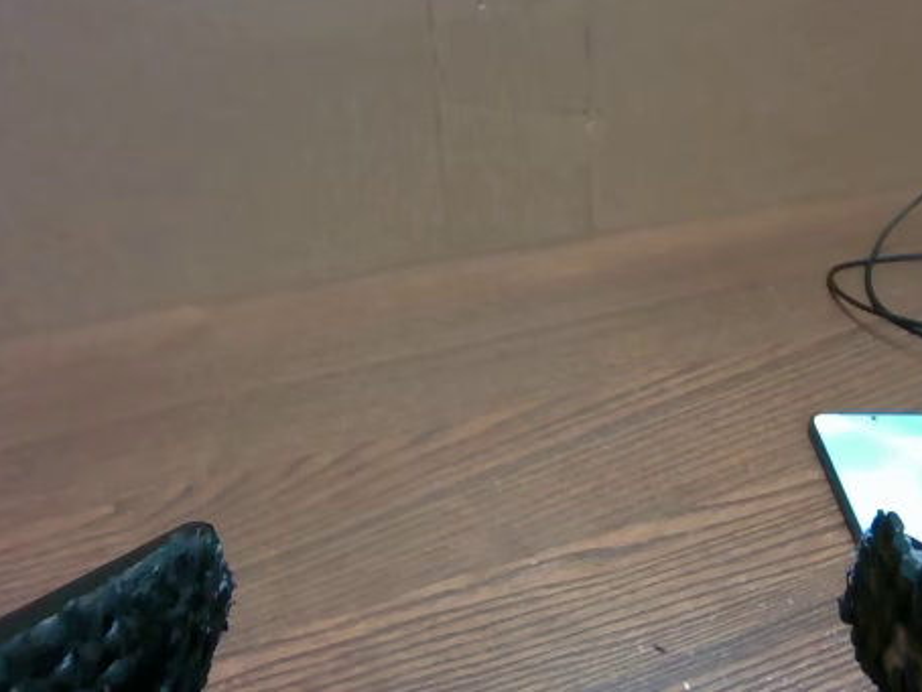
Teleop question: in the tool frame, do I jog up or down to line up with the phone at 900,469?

down

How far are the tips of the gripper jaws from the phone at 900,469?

31.7cm

